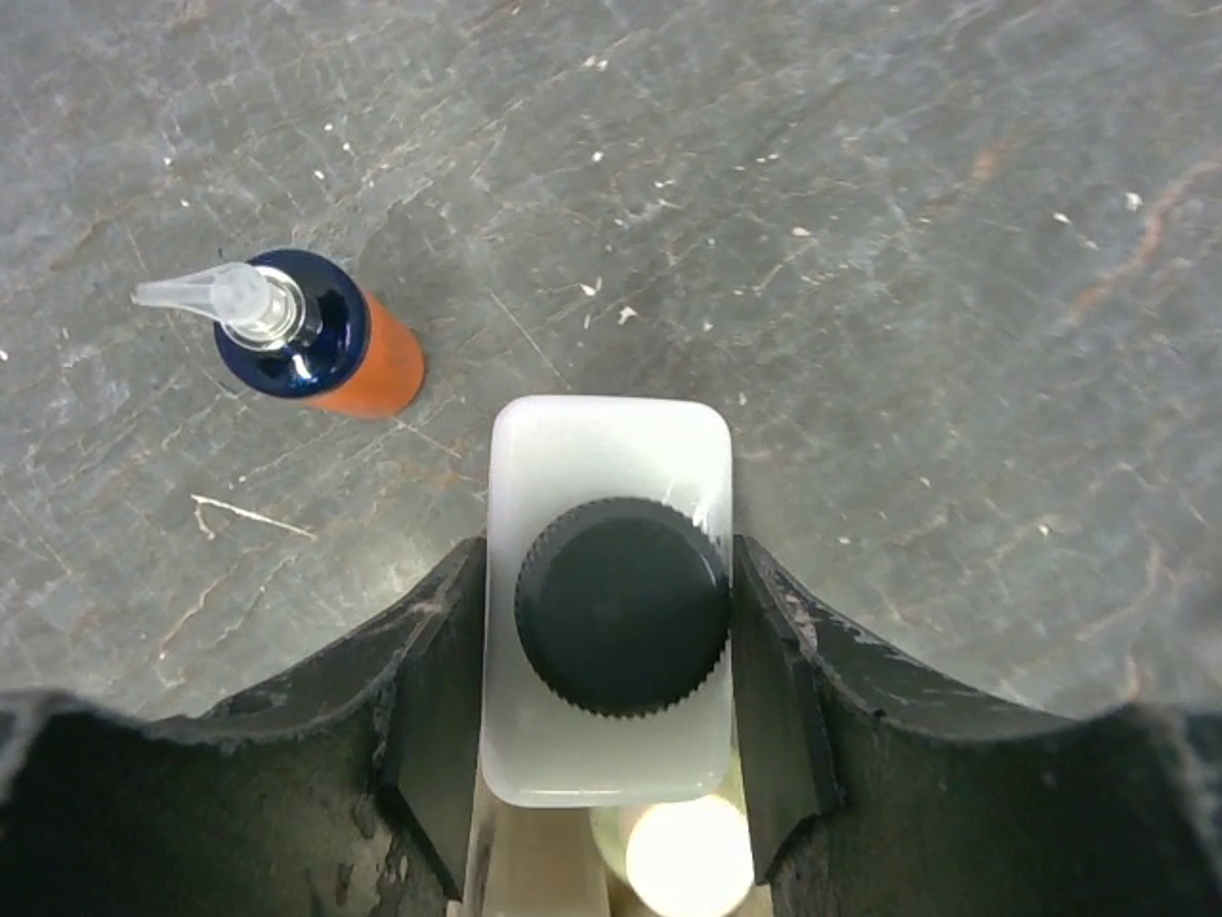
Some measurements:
Prompt: Does the dark cap stretch wider than 6.9 cm? Return a boolean.
Response: false

Prompt: What depth does the camera see the dark cap at? Reply in plain English.
Response: The depth is 12 cm.

